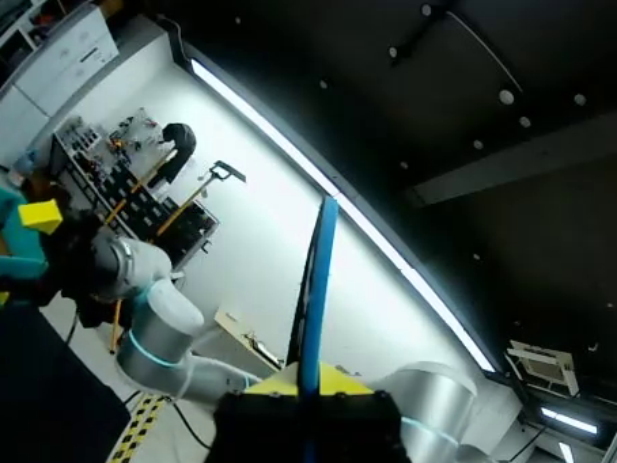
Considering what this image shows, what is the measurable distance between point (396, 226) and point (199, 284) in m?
2.281

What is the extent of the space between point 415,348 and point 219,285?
2.627 metres

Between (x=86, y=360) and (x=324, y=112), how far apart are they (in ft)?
10.872

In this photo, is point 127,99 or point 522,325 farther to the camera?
point 522,325

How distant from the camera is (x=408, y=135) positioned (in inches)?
106.46

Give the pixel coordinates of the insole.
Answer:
[314, 295]

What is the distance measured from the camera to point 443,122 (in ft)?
7.438

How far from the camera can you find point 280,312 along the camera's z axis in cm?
303.2

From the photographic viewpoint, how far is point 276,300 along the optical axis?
3.038m

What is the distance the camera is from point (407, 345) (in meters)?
3.382

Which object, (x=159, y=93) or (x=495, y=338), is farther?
(x=495, y=338)

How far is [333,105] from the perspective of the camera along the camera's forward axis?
3.099m

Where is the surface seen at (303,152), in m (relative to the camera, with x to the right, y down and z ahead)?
(-0.048, -0.830, 2.935)

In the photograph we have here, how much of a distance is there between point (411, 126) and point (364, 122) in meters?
0.588

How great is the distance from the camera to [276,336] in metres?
2.993

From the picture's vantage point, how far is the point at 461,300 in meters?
3.317

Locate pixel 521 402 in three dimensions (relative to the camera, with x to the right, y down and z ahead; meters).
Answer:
(3.970, 2.994, 3.451)

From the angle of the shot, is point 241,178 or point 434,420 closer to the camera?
point 434,420
